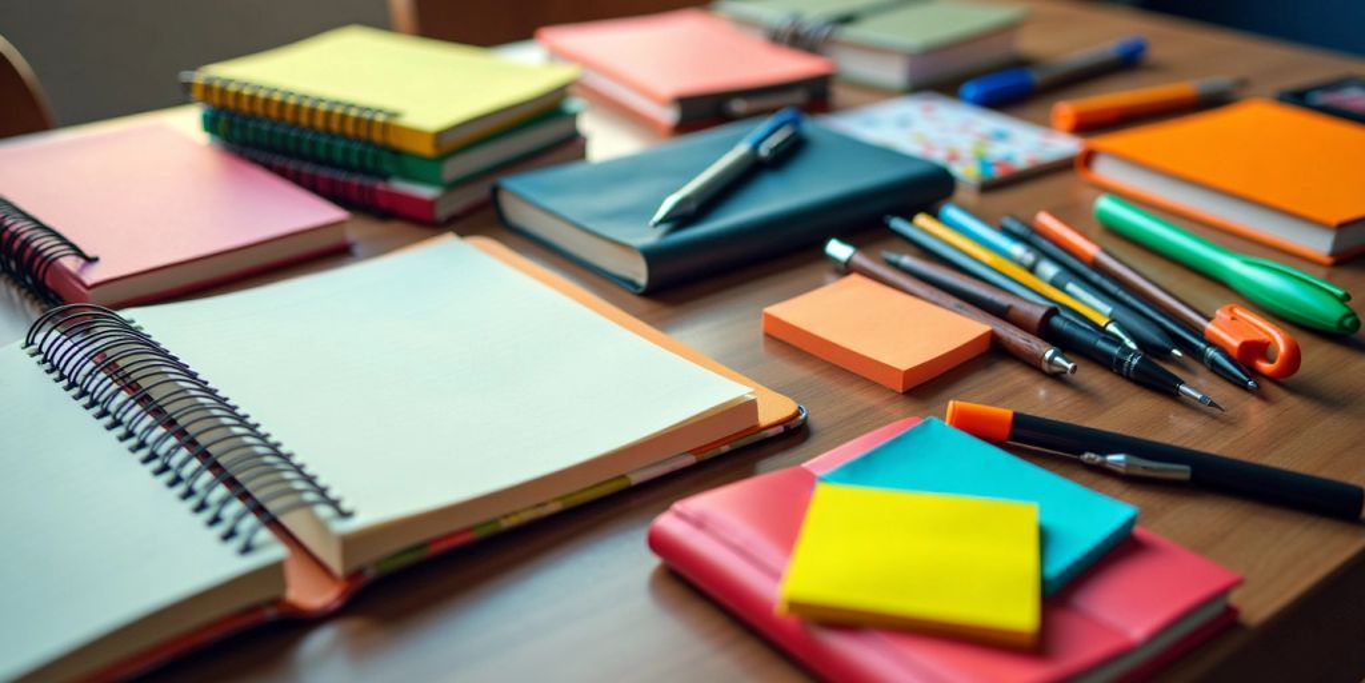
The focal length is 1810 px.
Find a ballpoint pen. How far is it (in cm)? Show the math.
Location: (1048, 326)
Edge pixels: (883, 251), (1220, 407)
Size in the image = √((1220 − 883)² + (407 − 251)²) = 371 px
Physical size ≈ 14.7 cm
Distance = focal length × physical size ÷ size in the image = 1810 × 14.7 ÷ 371 = 71.7 cm
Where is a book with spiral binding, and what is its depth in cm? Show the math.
Location: (384, 90)
Edge pixels: (181, 78), (564, 95)
Size in the image = √((564 − 181)² + (95 − 78)²) = 383 px
Physical size ≈ 18.6 cm
Distance = focal length × physical size ÷ size in the image = 1810 × 18.6 ÷ 383 = 87.9 cm
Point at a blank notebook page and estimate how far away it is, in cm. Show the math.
Location: (433, 378)
Edge pixels: (132, 318), (755, 420)
Size in the image = √((755 − 132)² + (420 − 318)²) = 631 px
Physical size ≈ 22.9 cm
Distance = focal length × physical size ÷ size in the image = 1810 × 22.9 ÷ 631 = 65.7 cm
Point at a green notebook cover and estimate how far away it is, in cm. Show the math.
Location: (391, 158)
Edge pixels: (205, 130), (573, 135)
Size in the image = √((573 − 205)² + (135 − 130)²) = 368 px
Physical size ≈ 17.6 cm
Distance = focal length × physical size ÷ size in the image = 1810 × 17.6 ÷ 368 = 86.6 cm
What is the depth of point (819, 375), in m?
0.694
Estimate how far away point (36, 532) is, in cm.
57.8
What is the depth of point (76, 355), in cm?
65.8
